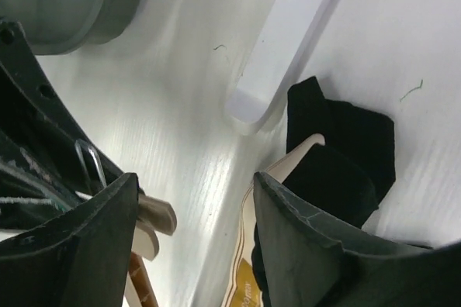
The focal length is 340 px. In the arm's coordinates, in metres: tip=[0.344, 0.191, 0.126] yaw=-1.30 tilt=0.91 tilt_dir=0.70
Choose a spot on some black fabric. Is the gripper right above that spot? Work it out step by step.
Black fabric: at (342, 178)
Spot straight below the gripper: (269, 150)
Gap right in the image ≈ 0.056 m
Gap up in the image ≈ -0.008 m
Image right, in the arm's axes = (cos(yaw), sin(yaw)) = (cos(-1.30), sin(-1.30)) = (0.267, -0.964)
Image up, in the arm's axes = (-sin(yaw), cos(yaw)) = (0.964, 0.267)
Move = gap right × image right + gap up × image up = 0.056 × (0.267, -0.964) + (-0.008) × (0.964, 0.267) = (0.007, -0.056) m
Target = tip + move = (0.344, 0.191) + (0.007, -0.056) = (0.351, 0.135) m
Distance to move = √(0.007² + (-0.056)²) = 0.056 m
Lined up (within 0.02 m)? 0.056 ≥ 0.02, so no
